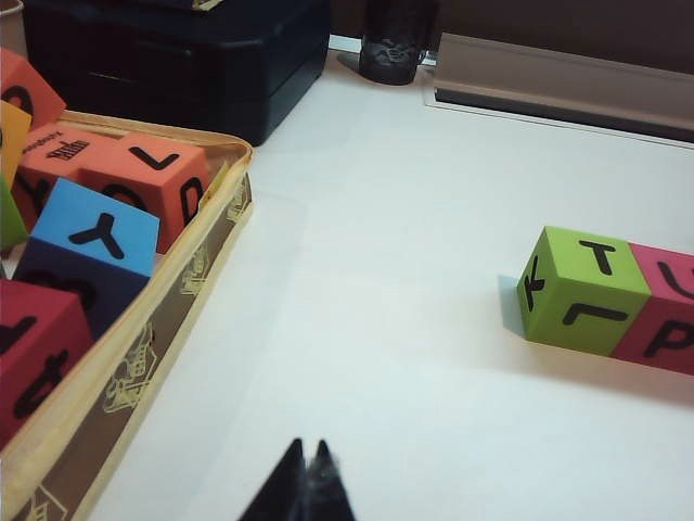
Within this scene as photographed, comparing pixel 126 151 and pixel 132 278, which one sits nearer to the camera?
pixel 132 278

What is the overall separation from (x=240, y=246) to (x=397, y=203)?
136 millimetres

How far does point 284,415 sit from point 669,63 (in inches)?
27.21

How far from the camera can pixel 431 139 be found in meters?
0.505

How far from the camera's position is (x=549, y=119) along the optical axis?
59.2 centimetres

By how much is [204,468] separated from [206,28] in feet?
1.065

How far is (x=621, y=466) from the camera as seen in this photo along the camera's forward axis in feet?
0.774

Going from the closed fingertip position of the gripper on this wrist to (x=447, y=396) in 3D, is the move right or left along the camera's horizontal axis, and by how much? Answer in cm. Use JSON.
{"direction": "right", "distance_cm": 5.6}

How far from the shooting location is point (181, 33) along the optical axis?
37.1cm

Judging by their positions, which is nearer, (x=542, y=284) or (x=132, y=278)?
(x=132, y=278)

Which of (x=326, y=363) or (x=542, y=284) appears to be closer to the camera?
(x=326, y=363)

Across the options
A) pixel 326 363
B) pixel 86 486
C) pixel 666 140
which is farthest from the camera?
pixel 666 140

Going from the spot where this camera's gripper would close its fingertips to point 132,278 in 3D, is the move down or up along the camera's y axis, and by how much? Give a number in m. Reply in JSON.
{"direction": "up", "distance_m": 0.030}

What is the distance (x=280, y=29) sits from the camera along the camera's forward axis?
41.7 centimetres

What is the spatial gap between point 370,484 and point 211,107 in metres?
0.312

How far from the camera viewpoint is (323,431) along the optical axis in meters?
0.230

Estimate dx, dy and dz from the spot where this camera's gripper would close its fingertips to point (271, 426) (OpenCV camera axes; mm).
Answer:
(-30, 38, 134)

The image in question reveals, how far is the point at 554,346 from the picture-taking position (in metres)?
0.293

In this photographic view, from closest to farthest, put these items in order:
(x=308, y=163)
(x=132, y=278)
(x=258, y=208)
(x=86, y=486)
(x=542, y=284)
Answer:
1. (x=86, y=486)
2. (x=132, y=278)
3. (x=542, y=284)
4. (x=258, y=208)
5. (x=308, y=163)

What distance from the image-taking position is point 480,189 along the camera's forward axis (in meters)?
0.435

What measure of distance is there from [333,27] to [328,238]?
44.3 cm

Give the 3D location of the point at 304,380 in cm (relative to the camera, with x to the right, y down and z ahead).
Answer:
(-2.7, 6.1, 25.1)

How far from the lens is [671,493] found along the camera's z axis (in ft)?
0.746

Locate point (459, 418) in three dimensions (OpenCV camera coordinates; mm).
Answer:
(51, 78, 245)

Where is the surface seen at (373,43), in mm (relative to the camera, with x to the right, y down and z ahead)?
(21, -263, 596)

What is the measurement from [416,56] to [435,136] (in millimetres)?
159

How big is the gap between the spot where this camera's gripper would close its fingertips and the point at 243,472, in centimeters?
13.3
